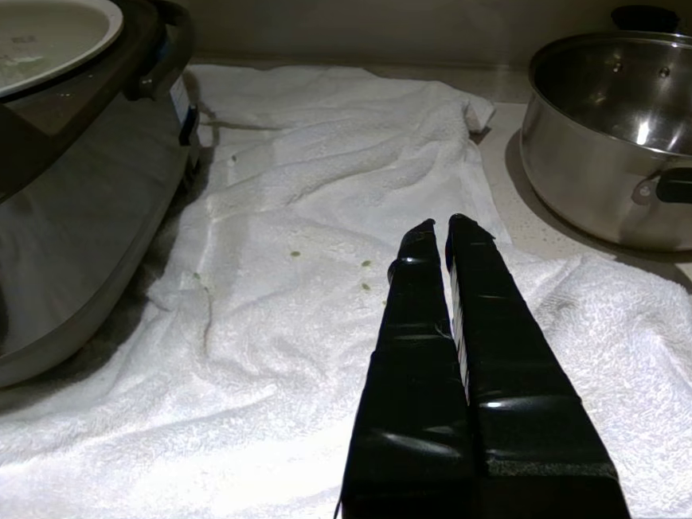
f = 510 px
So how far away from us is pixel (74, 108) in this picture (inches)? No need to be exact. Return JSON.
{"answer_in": 13}
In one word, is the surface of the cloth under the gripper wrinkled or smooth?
Wrinkled
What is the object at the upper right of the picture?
A shiny metal pot
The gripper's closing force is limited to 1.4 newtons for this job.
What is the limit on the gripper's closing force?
1.4 newtons
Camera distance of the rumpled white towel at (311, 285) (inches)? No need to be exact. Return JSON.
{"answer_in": 17}
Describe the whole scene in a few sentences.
A crumpled white cloth is spread over a pale countertop, with a few small greenish specks on it. A shiny metal pot stands on the right, and a dark and silver appliance with a pale dish on top is on the left. Two black gripper fingers reach in from the bottom of the view.
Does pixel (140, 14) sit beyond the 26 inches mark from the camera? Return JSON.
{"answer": false}
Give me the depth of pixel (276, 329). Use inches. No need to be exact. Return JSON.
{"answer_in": 16}
